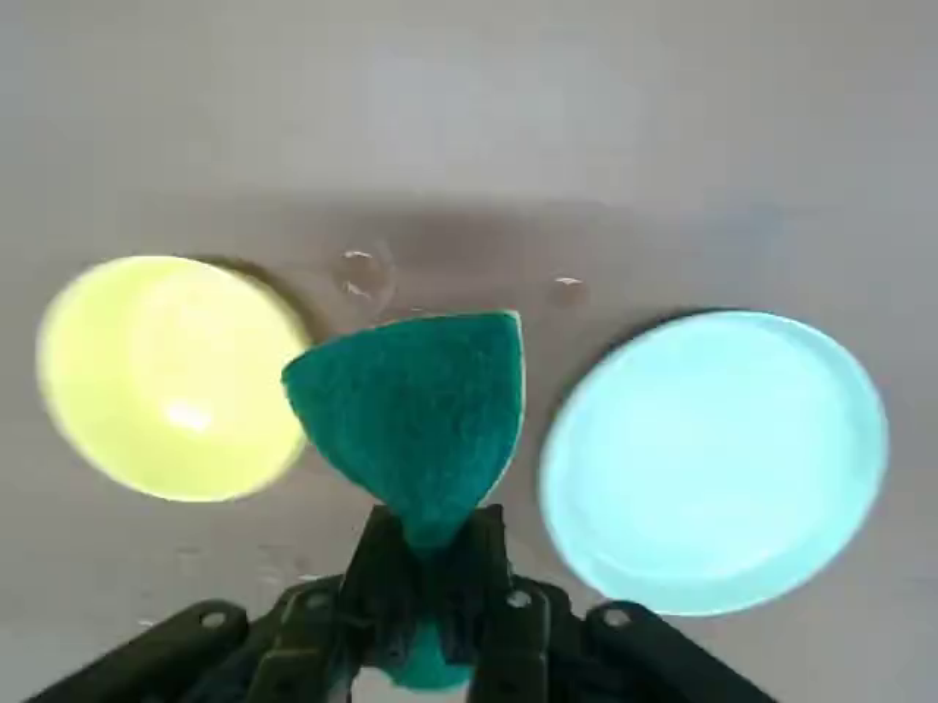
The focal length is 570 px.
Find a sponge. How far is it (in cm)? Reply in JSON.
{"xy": [412, 403], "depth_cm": 12.6}
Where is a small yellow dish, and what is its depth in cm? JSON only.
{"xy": [164, 352], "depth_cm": 28.9}
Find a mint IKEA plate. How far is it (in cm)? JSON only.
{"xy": [714, 457], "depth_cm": 31.8}
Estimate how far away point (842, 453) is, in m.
0.310
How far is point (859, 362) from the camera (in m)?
0.304
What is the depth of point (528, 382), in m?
0.304
